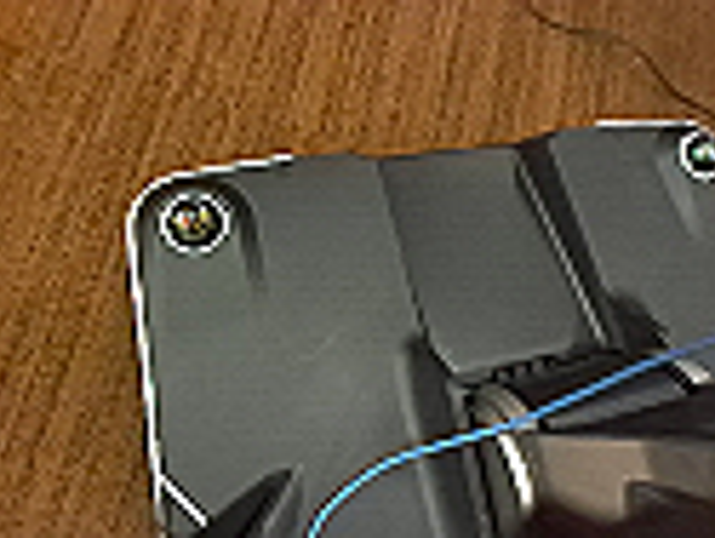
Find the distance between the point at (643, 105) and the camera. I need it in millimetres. That's 936 millimetres.
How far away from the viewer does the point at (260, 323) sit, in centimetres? Its depth is about 42.8 centimetres.
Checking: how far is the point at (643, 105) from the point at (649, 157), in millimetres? ~473 millimetres
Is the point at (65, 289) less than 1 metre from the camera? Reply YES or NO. YES.
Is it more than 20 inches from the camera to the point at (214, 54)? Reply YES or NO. YES.
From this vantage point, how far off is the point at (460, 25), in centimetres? Depth: 87.6 centimetres.
